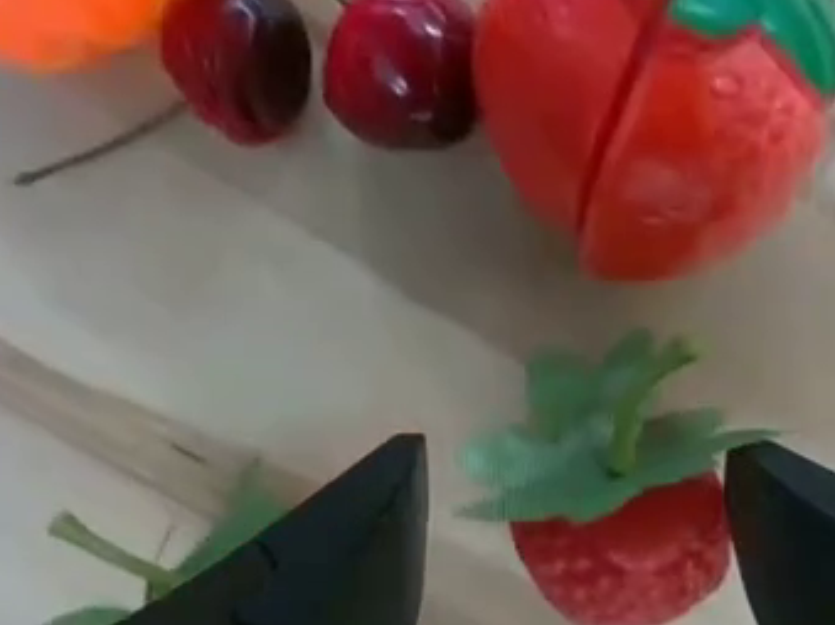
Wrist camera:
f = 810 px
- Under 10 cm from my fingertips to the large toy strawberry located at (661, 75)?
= yes
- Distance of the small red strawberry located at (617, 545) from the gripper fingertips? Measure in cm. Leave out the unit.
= 1.3
